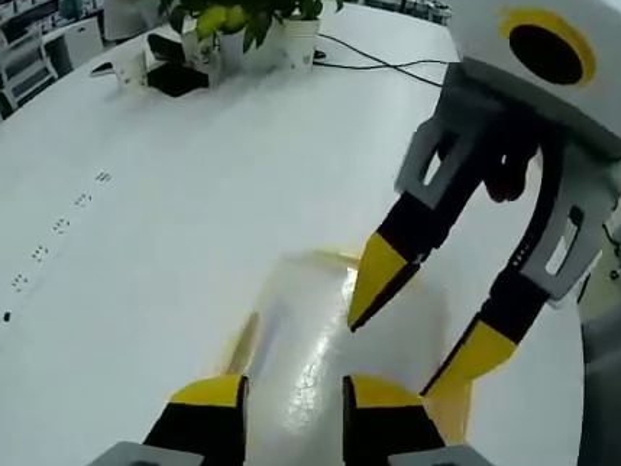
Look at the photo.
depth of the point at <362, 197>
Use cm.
32.3

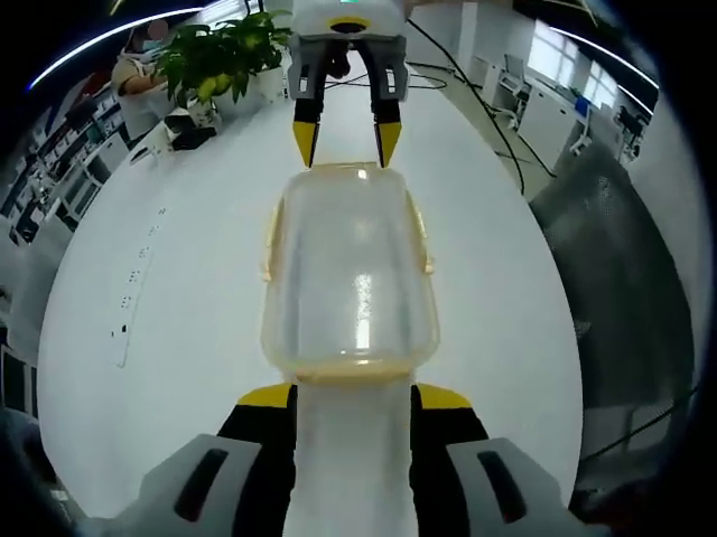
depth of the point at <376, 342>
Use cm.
19.3

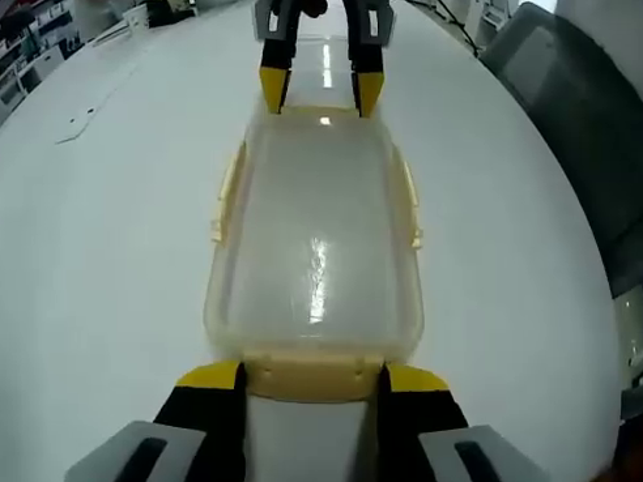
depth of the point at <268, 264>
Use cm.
14.2

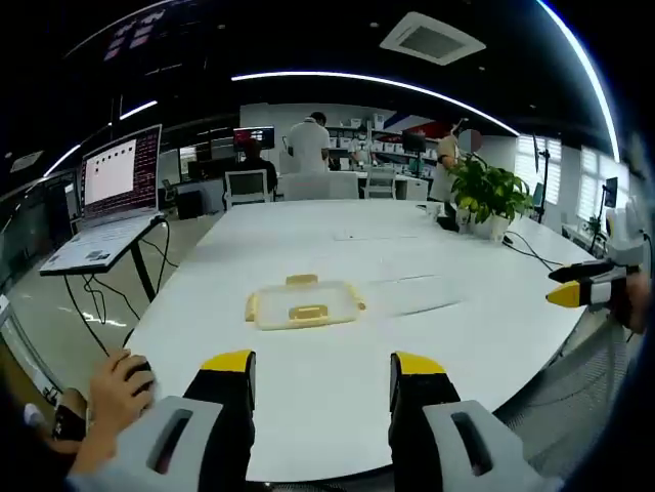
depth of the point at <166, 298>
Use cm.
36.4

